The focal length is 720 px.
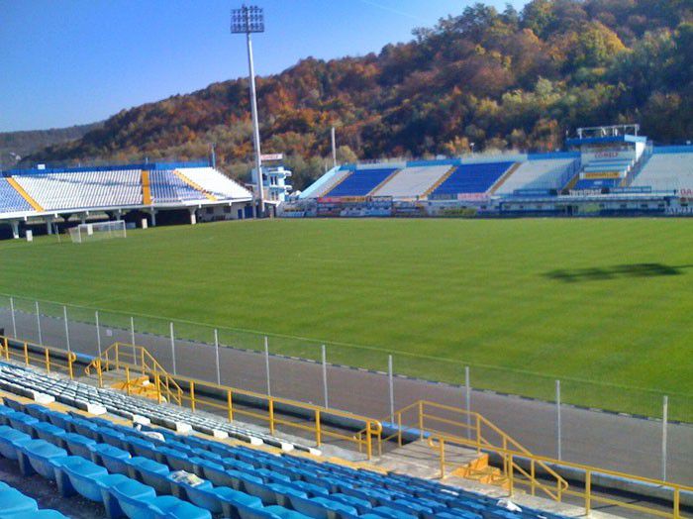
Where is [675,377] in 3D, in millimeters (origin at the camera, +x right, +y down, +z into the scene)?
(6861, 2466, 14961)

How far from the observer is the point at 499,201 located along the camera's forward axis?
63.0 m

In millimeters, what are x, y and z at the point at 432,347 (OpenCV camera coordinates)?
(2252, 2304, 18875)

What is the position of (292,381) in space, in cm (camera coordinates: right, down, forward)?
(-120, 272, 1595)

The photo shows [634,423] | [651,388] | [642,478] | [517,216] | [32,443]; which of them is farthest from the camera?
[517,216]

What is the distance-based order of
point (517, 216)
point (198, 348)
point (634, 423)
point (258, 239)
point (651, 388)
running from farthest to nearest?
point (517, 216) > point (258, 239) > point (198, 348) > point (651, 388) > point (634, 423)

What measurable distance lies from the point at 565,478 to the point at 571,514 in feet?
6.54

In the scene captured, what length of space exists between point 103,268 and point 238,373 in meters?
23.3

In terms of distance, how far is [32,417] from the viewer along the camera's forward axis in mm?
9078

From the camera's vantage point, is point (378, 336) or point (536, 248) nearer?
point (378, 336)

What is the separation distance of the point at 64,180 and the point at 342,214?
92.9ft

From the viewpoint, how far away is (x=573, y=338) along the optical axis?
741 inches

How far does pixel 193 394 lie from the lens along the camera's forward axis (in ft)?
48.7

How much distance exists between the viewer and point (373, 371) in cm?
1606

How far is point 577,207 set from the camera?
5800 centimetres

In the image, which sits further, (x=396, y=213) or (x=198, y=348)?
(x=396, y=213)

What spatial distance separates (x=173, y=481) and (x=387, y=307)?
58.7 ft

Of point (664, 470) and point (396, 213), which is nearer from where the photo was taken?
point (664, 470)

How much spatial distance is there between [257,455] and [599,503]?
15.4 feet

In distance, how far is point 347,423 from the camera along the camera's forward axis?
44.3ft

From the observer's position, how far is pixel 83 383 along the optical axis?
51.4 ft

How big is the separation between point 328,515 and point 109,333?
15.3 meters

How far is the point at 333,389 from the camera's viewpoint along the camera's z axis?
1527 centimetres
